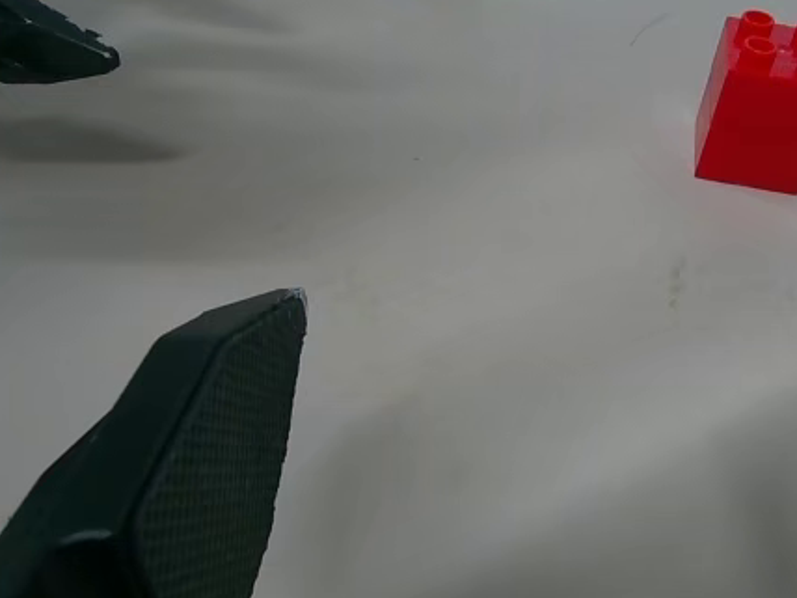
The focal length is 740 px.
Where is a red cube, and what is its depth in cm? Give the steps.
Position in the image: (775, 82)
Edges: (746, 185), (793, 26)
Size in pixels = sqrt((793 - 746)^2 + (185 - 26)^2) = 166 px
Actual size ≈ 4.6 cm
Distance from the camera = focal length * actual size / size in pixels = 740 * 4.6 / 166 = 20.5 cm
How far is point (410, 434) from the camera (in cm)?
14.2
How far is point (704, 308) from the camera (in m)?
0.17
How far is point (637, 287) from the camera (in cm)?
17.6
